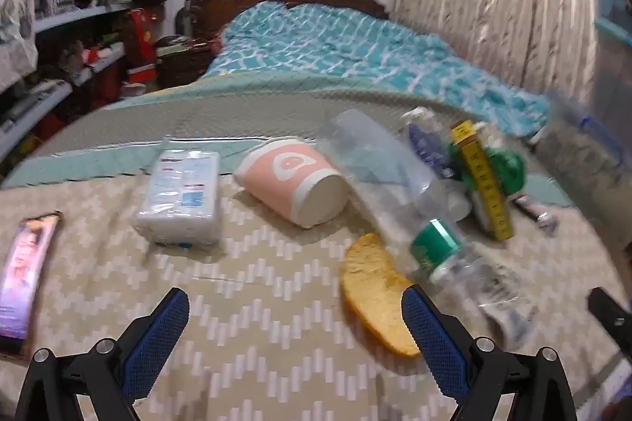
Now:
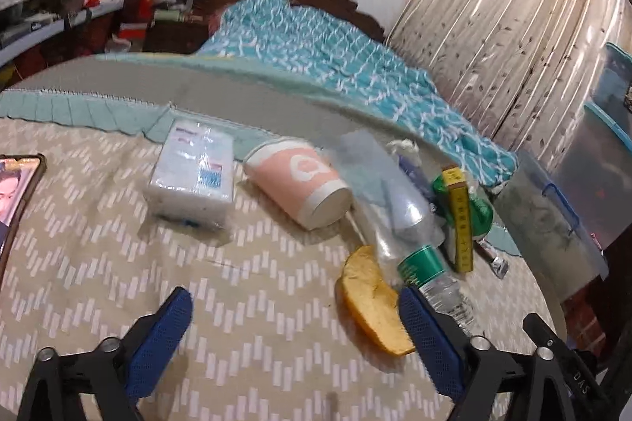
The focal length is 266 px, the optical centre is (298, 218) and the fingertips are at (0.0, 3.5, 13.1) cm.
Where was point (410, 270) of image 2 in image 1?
[422, 252]
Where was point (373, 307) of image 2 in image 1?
[387, 301]
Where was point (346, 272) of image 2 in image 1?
[345, 267]
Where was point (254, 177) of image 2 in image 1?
[246, 187]
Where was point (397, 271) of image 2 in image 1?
[410, 255]
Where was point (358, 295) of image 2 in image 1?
[364, 290]
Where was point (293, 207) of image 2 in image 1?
[285, 208]
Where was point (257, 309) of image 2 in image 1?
[251, 320]
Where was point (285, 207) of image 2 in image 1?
[279, 209]
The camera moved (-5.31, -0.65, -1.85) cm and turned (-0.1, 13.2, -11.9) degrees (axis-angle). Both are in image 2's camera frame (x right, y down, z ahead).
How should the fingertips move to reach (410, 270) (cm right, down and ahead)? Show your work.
Same point in image 1: (422, 252)
Lens distortion: small
With the camera's turn undone = (422, 252) rotated by (0.1, -13.2, 11.9) degrees = (345, 266)
Disparity in x = 345 - 410 = -65 px
Pixels from centre = 345 - 298 = 47 px
Depth = (focal length * move right - pixels from centre * move ahead) / disparity = (266 * (-5.31) - 47 * (-1.85)) / (-65) = (-1412.46 - (-86.95)) / (-65) = -1325.51 / (-65) = 20.4 cm
Right of the camera ≈ 9.3 cm
Down from the camera ≈ 4.3 cm
Offset = (right, down, depth) - fingertips = (9.3, 4.3, 20.4) - (0.0, 3.5, 13.1) = (9.3, 0.8, 7.3) cm
Between the fingers? no
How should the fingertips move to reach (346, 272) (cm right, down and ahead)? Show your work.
Same point in image 1: (345, 267)
Lens distortion: small
With the camera's turn undone = (345, 267) rotated by (0.1, -13.2, 11.9) degrees = (273, 268)
Disparity in x = 273 - 346 = -73 px
Pixels from centre = 273 - 298 = -25 px
Depth = (focal length * move right - pixels from centre * move ahead) / disparity = (266 * (-5.31) - (-25) * (-1.85)) / (-73) = (-1412.46 - 46.25) / (-73) = -1458.71 / (-73) = 20.0 cm
Right of the camera = (x - centre x) * depth / focal length = (346 - 298) * 20.0 / 266 = 3.6 cm
Down from the camera = (y - centre y) * depth / focal length = (272 - 218) * 20.0 / 266 = 4.1 cm
Offset = (right, down, depth) - fingertips = (3.6, 4.1, 20.0) - (0.0, 3.5, 13.1) = (3.6, 0.6, 6.9) cm
Between the fingers? no
